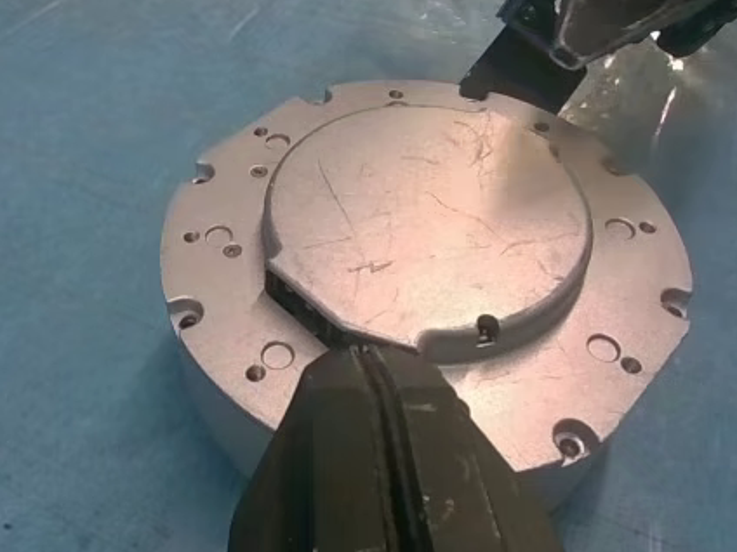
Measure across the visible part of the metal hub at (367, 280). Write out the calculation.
Physical size: about 9.4 cm
Edges: (162, 258), (684, 314)
Size in the image = sqrt((684 - 162)^2 + (314 - 258)^2) = 525 px
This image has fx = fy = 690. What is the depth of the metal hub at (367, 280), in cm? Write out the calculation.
Depth = focal length * physical size / size in the image = 690 * 9.4 / 525 = 12.4 cm
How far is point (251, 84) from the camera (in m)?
0.226
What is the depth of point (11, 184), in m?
0.193
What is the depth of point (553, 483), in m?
0.105
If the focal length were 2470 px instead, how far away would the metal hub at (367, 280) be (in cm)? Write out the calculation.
Depth = focal length * physical size / size in the image = 2470 * 9.4 / 525 = 44.2 cm
